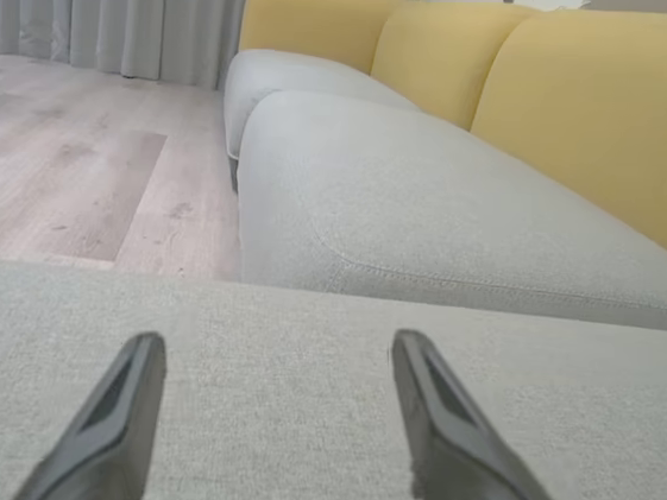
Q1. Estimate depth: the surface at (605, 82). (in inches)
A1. roughly 46.0 inches

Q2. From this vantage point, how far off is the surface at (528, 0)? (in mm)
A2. roughly 2171 millimetres

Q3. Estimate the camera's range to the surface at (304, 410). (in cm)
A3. roughly 26.8 centimetres

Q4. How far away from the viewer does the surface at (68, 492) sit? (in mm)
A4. roughly 66 millimetres

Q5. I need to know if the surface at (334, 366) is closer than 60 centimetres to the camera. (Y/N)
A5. Y

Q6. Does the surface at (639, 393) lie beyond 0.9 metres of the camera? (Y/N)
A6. N

